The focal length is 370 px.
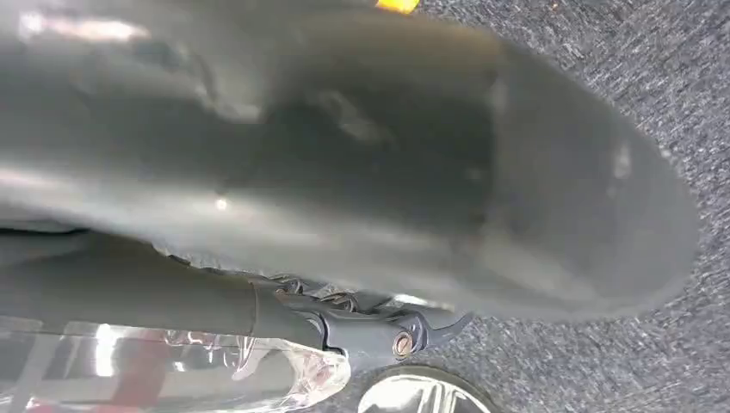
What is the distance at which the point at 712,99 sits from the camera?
49.9cm

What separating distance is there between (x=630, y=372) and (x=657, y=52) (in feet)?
1.663

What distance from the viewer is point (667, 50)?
503 mm

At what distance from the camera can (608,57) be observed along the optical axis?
20.84 inches

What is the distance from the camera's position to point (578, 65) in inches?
21.50

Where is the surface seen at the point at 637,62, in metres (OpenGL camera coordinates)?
(0.382, 0.206, -0.518)

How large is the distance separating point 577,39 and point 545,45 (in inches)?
1.66

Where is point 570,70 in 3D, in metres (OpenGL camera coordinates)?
(0.305, 0.207, -0.551)

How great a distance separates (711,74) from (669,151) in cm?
10.7

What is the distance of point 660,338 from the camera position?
1.954 ft

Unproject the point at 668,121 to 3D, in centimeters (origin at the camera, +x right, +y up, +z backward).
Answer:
(42.7, 12.3, -52.0)

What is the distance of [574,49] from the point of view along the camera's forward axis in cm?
54.3

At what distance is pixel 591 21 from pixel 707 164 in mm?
259

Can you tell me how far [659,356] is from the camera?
602 millimetres

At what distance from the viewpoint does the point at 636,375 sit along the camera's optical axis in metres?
0.621

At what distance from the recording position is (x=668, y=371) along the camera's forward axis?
1.975 ft
